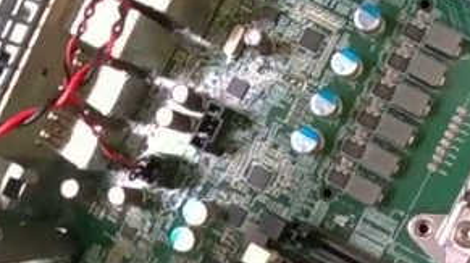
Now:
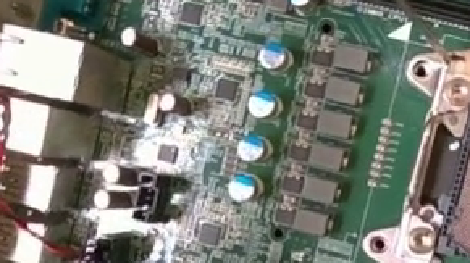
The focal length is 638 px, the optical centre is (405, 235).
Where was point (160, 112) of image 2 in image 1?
[242, 45]
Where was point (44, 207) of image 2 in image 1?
[106, 110]
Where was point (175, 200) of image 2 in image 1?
[233, 136]
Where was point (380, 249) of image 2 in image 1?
[423, 233]
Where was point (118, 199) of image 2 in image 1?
[180, 120]
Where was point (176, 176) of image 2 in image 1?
[241, 112]
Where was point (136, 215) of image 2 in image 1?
[194, 141]
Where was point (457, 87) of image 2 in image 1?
out of view
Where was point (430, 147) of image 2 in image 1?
out of view
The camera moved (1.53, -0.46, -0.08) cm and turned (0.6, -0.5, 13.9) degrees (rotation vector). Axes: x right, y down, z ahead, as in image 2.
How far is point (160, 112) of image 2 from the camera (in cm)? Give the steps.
Same point in image 1: (242, 45)
Lens distortion: small
With the camera's turn undone = (242, 45) rotated by (-0.6, 0.5, -13.9) degrees = (208, 96)
Disparity in x = 208 - 160 = 48 px
Pixels from centre = 208 - 405 = -197 px
Depth = (focal length * move right - pixels from centre * move ahead) / disparity = (638 * 1.53 - (-197) * (-0.08)) / 48 = (976.14 - 15.76) / 48 = 960.38 / 48 = 20.0 cm
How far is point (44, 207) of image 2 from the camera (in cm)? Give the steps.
Same point in image 1: (106, 110)
Lens distortion: small
With the camera's turn undone = (106, 110) rotated by (-0.6, 0.5, -13.9) degrees = (93, 192)
Disparity in x = 93 - 44 = 49 px
Pixels from centre = 93 - 405 = -312 px
Depth = (focal length * move right - pixels from centre * move ahead) / disparity = (638 * 1.53 - (-312) * (-0.08)) / 49 = (976.14 - 24.96) / 49 = 951.18 / 49 = 19.4 cm
